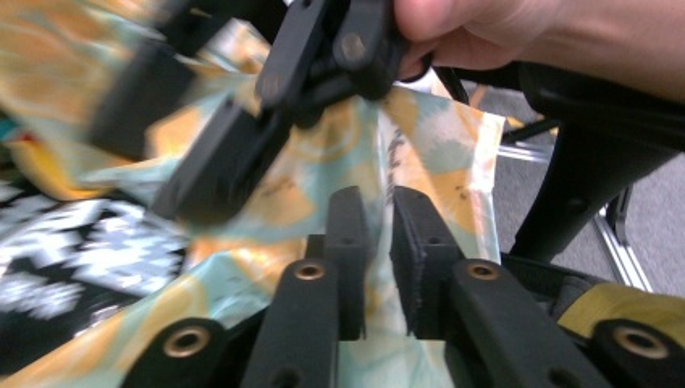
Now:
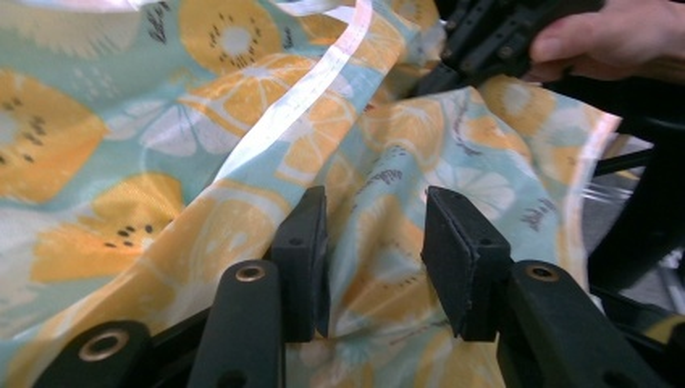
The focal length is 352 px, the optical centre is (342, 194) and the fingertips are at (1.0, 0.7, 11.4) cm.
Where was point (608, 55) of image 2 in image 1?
[490, 28]
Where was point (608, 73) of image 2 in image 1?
[488, 57]
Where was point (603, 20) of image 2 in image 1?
out of view
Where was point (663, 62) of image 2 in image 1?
[552, 36]
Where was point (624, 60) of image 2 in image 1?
[511, 34]
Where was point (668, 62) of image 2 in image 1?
[557, 36]
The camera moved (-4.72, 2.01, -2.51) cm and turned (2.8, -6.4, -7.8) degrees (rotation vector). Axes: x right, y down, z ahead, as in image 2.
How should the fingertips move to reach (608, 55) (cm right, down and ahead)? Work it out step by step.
Same point in image 1: (490, 28)
Lens distortion: small
With the camera's turn undone = (490, 28) rotated by (-2.8, 6.4, 7.8) degrees = (556, 64)
Disparity in x = 556 - 608 = -52 px
Pixels from centre = 556 - 342 = 214 px
Depth = (focal length × move right - pixels from centre × move ahead) / disparity = (352 × (-4.72) - 214 × (-2.51)) / (-52) = (-1661.44 - (-537.14)) / (-52) = -1124.3 / (-52) = 21.6 cm
Right of the camera ≈ 16.5 cm
Down from the camera ≈ -8.6 cm
From the fingertips = (right, down, depth) - fingertips = (16.5, -8.6, 21.6) - (1.0, 0.7, 11.4) = (15.5, -9.3, 10.2) cm
Between the fingers? no
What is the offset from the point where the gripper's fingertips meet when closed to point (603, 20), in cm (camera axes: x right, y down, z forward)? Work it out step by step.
Same point in image 1: out of view, so can't triangulate
Depth ≈ 20.1 cm
Right of the camera ≈ 15.1 cm
Down from the camera ≈ -10.1 cm
From the fingertips = (right, down, depth) - fingertips = (15.1, -10.1, 20.1) - (1.0, 0.7, 11.4) = (14.1, -10.8, 8.7) cm
Between the fingers? no
